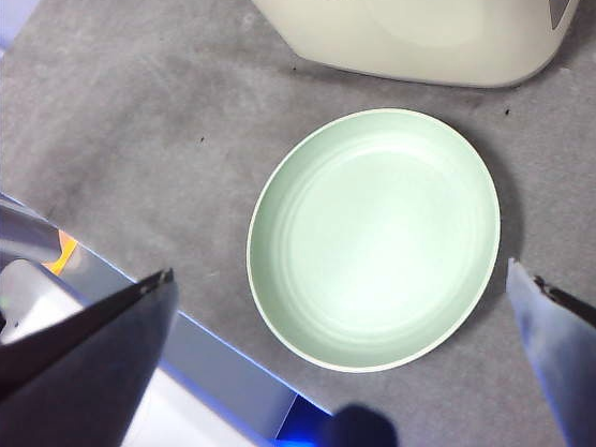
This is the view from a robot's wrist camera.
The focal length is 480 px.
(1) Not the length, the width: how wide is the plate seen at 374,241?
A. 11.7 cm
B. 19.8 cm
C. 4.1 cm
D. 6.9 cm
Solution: B
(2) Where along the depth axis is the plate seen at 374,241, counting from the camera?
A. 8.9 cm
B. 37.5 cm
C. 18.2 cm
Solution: B
